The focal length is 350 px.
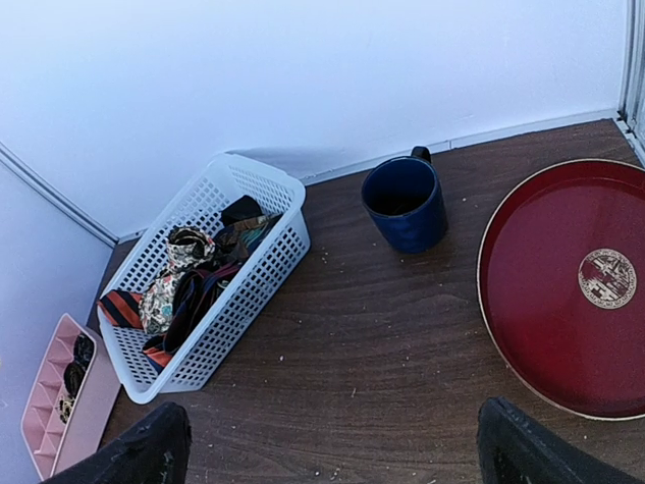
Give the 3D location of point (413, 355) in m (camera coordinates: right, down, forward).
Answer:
(0.096, 0.121, 0.348)

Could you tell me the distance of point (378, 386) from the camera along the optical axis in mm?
346

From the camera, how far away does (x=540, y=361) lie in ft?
0.912

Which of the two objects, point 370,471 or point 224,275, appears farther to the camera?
point 224,275

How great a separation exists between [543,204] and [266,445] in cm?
44.1

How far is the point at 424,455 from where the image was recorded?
0.284 m

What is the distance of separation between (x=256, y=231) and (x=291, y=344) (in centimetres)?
15.3

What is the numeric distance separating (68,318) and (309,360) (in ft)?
1.800

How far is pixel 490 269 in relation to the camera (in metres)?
0.352

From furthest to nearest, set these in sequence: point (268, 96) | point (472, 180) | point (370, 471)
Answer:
point (268, 96) > point (472, 180) > point (370, 471)

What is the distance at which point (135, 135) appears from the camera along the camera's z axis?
556 mm

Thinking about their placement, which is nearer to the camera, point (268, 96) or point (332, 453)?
point (332, 453)

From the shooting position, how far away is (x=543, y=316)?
29.9cm

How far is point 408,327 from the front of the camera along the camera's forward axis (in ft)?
1.206

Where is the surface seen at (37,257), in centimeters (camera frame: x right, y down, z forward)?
(-70.2, 3.8, 65.2)

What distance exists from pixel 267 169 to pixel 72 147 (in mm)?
478

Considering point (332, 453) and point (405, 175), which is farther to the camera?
point (405, 175)

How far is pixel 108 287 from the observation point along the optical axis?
0.506m

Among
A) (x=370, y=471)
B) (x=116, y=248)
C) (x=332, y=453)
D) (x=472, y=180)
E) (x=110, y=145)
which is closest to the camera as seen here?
(x=370, y=471)

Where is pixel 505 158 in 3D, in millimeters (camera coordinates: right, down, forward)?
(256, -117, 428)

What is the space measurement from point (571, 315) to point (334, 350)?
26.7 centimetres

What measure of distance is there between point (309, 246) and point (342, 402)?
0.219 meters

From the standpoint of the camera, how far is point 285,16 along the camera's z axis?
37.6cm
